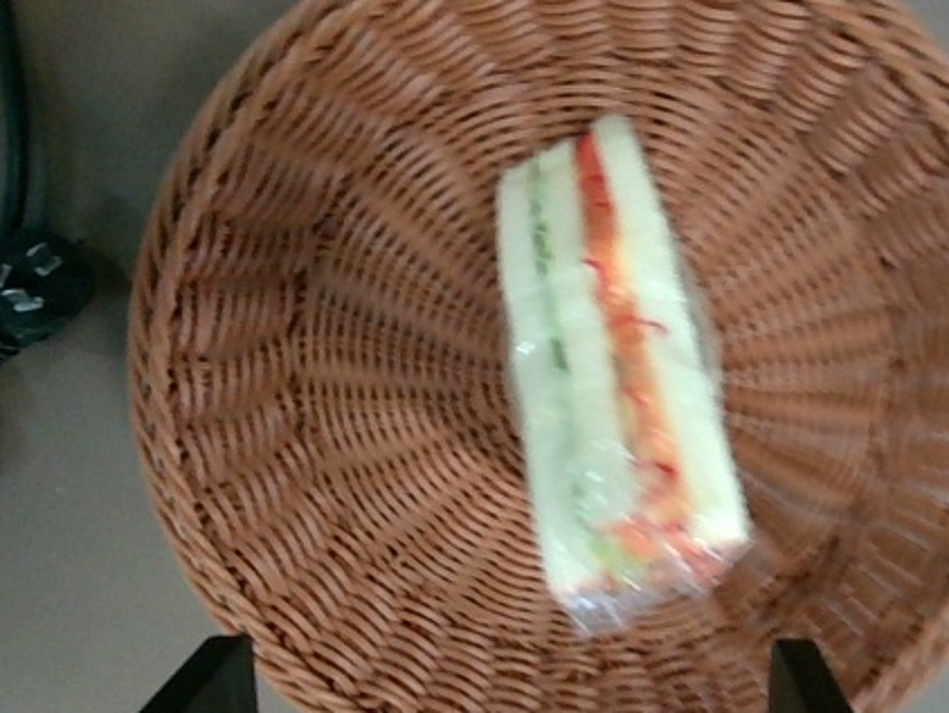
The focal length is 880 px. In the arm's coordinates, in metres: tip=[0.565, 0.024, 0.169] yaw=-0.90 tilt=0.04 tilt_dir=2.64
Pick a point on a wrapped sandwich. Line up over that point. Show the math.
Wrapped sandwich: at (617, 372)
Going straight down, the gripper lands at: (541, 543)
Error right in the picture ≈ 0.018 m
Error up in the picture ≈ 0.039 m
Picture right, in the arm's axes = (cos(yaw), sin(yaw)) = (cos(-0.90), sin(-0.90)) = (0.622, -0.783)
Picture up, in the arm's axes = (-sin(yaw), cos(yaw)) = (0.783, 0.622)
Move = error right × picture right + error up × picture up = 0.018 × (0.622, -0.783) + 0.039 × (0.783, 0.622) = (0.042, 0.010) m
Goal = tip + move = (0.565, 0.024) + (0.042, 0.010) = (0.607, 0.034) m
Distance to move = √(0.042² + 0.010²) = 0.043 m
Already lined up (within 0.02 m)? 0.043 ≥ 0.02, so no
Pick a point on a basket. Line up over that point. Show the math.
Basket: at (331, 183)
Going straight down, the gripper lands at: (541, 543)
Error right in the picture ≈ -0.079 m
Error up in the picture ≈ 0.091 m
Picture right, in the arm's axes = (cos(yaw), sin(yaw)) = (cos(-0.90), sin(-0.90)) = (0.622, -0.783)
Picture up, in the arm's axes = (-sin(yaw), cos(yaw)) = (0.783, 0.622)
Move = error right × picture right + error up × picture up = -0.079 × (0.622, -0.783) + 0.091 × (0.783, 0.622) = (0.022, 0.118) m
Goal = tip + move = (0.565, 0.024) + (0.022, 0.118) = (0.587, 0.142) m
Distance to move = √(0.022² + 0.118²) = 0.120 m
Already lined up (within 0.02 m)? 0.120 ≥ 0.02, so no
